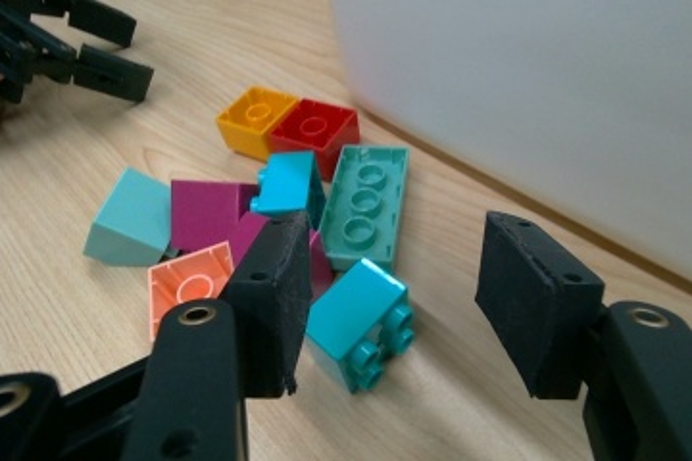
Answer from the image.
Which way would a fan aimed from the block located at [358, 325] at the glossy turquoise square brick located at [129, 235] push the air, left or right as seen by the camera?

left

If the glossy turquoise square brick located at [129, 235] stays put and the block located at [358, 325] is nudged sideways toward it, is the block located at [358, 325] nudged left or right?

left

